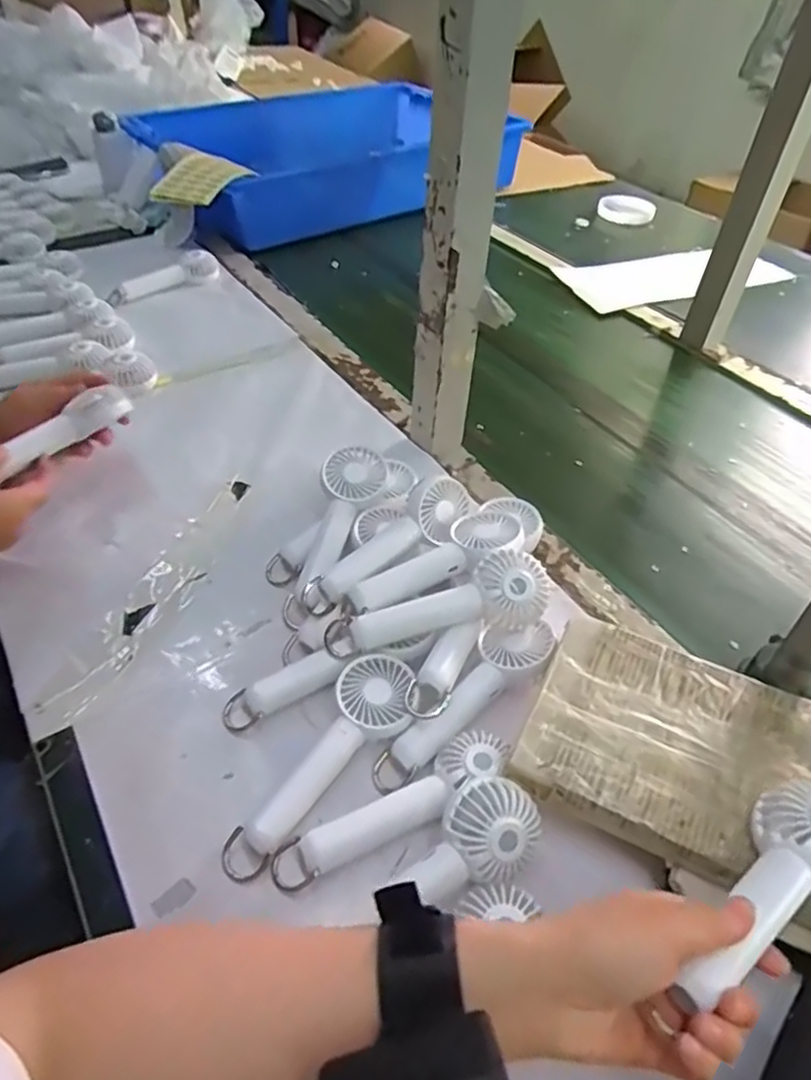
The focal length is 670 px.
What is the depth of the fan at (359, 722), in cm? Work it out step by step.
Edge pixels: (409, 666), (221, 855)
Actual span ≈ 17.3 cm
Apparent span = √((409 − 221)² + (855 − 666)²) = 267 px
Depth = focal length × actual span ÷ apparent span = 670 × 17.3 ÷ 267 = 43.4 cm
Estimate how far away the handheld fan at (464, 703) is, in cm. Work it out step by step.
Edge pixels: (372, 774), (549, 625)
Actual span ≈ 16.0 cm
Apparent span = √((549 − 372)² + (774 − 625)²) = 231 px
Depth = focal length × actual span ÷ apparent span = 670 × 16.0 ÷ 231 = 46.4 cm
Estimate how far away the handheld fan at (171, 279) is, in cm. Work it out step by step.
Edge pixels: (108, 296), (220, 266)
Actual span ≈ 16.0 cm
Apparent span = √((220 − 108)² + (296 − 266)²) = 116 px
Depth = focal length × actual span ÷ apparent span = 670 × 16.0 ÷ 116 = 92.4 cm
